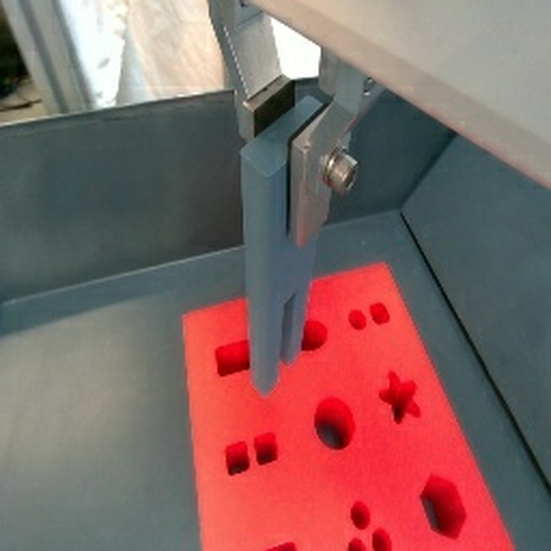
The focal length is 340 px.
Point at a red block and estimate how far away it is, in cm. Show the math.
Position in the image: (358, 444)
Endpoints: (191, 430), (451, 406)
Apparent size = √((451 - 191)² + (430 - 406)²) = 261 px
True size ≈ 23.0 cm
Depth = focal length · true size / apparent size = 340 · 23.0 / 261 = 30.0 cm
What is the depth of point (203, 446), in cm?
27.9
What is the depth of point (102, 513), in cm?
29.6
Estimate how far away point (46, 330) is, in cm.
38.1
